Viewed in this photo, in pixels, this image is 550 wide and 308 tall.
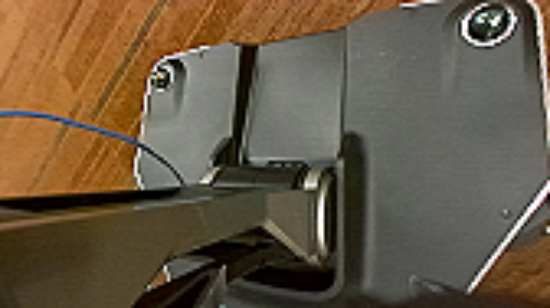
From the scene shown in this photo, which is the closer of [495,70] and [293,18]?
[495,70]

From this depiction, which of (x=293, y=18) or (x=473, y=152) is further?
(x=293, y=18)

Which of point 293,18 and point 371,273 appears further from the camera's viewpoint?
point 293,18

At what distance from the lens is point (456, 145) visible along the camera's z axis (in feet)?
1.23

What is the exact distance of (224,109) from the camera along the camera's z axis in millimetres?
529

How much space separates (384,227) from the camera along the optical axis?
0.39 metres

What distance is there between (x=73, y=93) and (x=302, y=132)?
0.93 meters

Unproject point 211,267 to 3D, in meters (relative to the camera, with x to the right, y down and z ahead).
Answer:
(-0.052, 0.092, 0.241)

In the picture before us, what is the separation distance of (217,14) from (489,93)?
69.6cm

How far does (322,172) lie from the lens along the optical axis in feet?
1.19

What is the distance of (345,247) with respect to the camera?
1.278ft

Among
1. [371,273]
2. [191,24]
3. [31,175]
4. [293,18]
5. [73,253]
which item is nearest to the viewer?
[73,253]

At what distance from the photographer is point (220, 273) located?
0.582 feet

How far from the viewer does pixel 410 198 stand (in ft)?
1.26

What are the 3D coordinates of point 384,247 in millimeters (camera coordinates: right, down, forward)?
(141, 121, 383)

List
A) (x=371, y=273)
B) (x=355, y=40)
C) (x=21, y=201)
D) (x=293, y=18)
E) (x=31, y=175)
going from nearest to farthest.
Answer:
1. (x=21, y=201)
2. (x=371, y=273)
3. (x=355, y=40)
4. (x=293, y=18)
5. (x=31, y=175)

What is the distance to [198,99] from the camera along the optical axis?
56.1cm

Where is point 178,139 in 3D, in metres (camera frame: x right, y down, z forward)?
(-0.184, -0.027, 0.566)

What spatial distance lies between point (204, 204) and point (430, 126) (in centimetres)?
32.3

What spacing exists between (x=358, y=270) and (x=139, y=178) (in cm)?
44.5

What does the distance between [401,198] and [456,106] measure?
0.14m

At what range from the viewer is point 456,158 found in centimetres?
37.4

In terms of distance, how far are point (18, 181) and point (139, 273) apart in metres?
1.45
